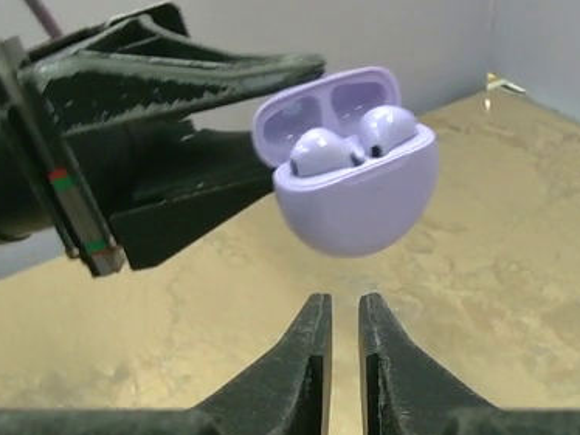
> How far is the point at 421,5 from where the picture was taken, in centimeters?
71 cm
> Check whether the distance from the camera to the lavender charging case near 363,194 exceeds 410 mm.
no
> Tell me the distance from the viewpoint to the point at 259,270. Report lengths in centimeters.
54 cm
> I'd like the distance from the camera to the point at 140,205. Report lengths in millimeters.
199 mm
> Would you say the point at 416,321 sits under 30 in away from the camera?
yes
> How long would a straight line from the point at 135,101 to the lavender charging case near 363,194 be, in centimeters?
7 cm
